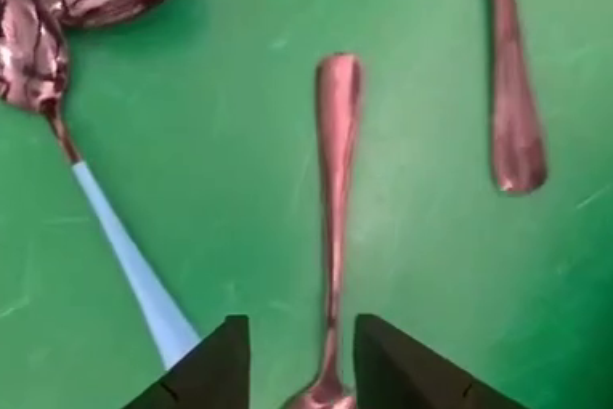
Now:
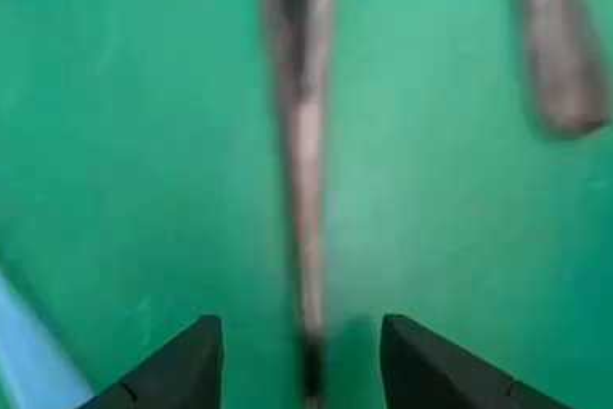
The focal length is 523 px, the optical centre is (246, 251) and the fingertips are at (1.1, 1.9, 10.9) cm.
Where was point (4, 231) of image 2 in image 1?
[149, 238]
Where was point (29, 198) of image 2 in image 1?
[165, 218]
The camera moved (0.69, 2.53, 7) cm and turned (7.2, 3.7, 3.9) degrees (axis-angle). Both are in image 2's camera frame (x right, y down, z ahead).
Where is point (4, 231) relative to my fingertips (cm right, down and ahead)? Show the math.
Same point in image 1: (149, 238)
Lens distortion: small
Without the rotation = (149, 238) rotated by (-7.2, -3.7, -3.9) degrees = (115, 312)
Shift in x = 115 - 4 = 111 px
Pixels from centre = 115 - 246 = -131 px
Depth = (focal length × move right - pixels from centre × move ahead) / shift = (523 × 0.69 - (-131) × 7) / 111 = (360.87 - (-917)) / 111 = 1277.87 / 111 = 11.5 cm
Right of the camera = (x - centre x) × depth / focal length = (4 - 246) × 11.5 / 523 = -5.3 cm
Down from the camera = (y - centre y) × depth / focal length = (231 - 251) × 11.5 / 523 = -0.4 cm
Offset = (right, down, depth) - fingertips = (-5.3, -0.4, 11.5) - (1.1, 1.9, 10.9) = (-6.4, -2.3, 0.6) cm
Between the fingers? no
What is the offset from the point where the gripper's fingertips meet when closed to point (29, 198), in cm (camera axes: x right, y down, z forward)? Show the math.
Same point in image 1: (165, 218)
Lens distortion: small
Without the rotation = (165, 218) rotated by (-7.2, -3.7, -3.9) degrees = (130, 291)
Shift in x = 130 - 29 = 101 px
Pixels from centre = 130 - 246 = -116 px
Depth = (focal length × move right - pixels from centre × move ahead) / shift = (523 × 0.69 - (-116) × 7) / 101 = (360.87 - (-812)) / 101 = 1172.87 / 101 = 11.6 cm
Right of the camera = (x - centre x) × depth / focal length = (29 - 246) × 11.6 / 523 = -4.8 cm
Down from the camera = (y - centre y) × depth / focal length = (198 - 251) × 11.6 / 523 = -1.2 cm
Offset = (right, down, depth) - fingertips = (-4.8, -1.2, 11.6) - (1.1, 1.9, 10.9) = (-5.9, -3.1, 0.7) cm
Between the fingers? no
